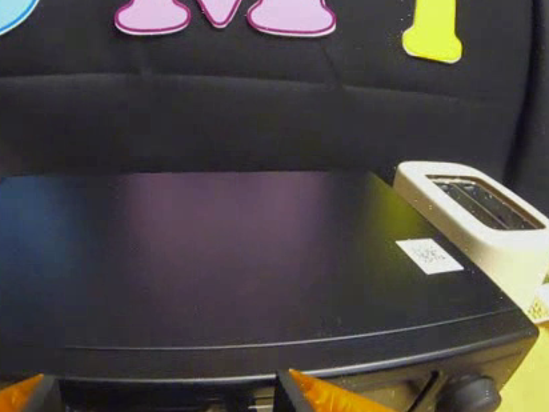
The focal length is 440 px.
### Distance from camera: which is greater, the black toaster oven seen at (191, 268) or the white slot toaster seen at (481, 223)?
The white slot toaster is further.

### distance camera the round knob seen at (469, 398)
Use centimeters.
The round knob seen at (469, 398) sits about 18.4 cm away.

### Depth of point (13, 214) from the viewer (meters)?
It's about 0.243 m away.

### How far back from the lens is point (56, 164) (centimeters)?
Somewhere near 61.0 cm.

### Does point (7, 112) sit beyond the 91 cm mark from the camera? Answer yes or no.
No

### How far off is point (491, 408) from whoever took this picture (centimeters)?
Depth: 18.8 cm.

